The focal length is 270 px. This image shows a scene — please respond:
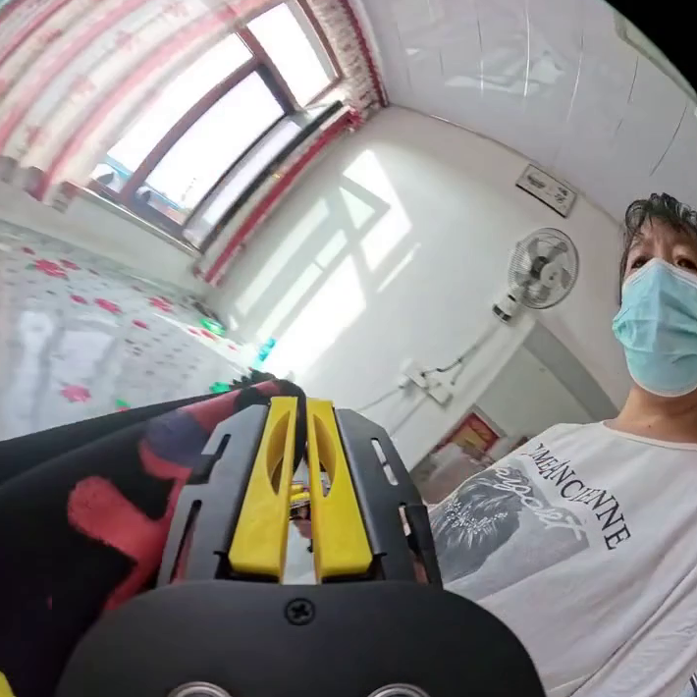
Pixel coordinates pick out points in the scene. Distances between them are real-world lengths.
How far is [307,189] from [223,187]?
2.471ft

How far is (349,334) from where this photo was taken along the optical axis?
6.888 ft

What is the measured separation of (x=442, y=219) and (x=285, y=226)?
1.33m

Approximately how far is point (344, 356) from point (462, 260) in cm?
118.7

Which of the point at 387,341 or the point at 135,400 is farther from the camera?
the point at 387,341

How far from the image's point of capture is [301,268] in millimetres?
2255

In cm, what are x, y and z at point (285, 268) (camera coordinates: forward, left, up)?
(227.6, 52.2, 69.4)

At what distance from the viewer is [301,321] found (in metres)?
2.18

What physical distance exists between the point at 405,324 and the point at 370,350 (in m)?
0.33

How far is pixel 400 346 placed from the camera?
201.6 centimetres

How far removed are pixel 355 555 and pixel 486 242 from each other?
7.870 ft

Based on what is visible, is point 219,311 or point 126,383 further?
point 219,311

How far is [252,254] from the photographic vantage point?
91.96 inches

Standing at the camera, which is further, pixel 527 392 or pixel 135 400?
pixel 527 392

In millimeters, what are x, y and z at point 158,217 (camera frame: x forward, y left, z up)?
(1758, 1452, 1127)

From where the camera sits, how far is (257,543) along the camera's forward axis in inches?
2.10

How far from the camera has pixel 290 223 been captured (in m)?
2.33

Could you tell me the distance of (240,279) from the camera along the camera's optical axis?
232.5 cm

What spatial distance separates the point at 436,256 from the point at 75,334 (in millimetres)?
2250

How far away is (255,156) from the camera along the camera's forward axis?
6.560ft

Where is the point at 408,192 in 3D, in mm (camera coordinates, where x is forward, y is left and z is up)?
(2176, -538, 1335)
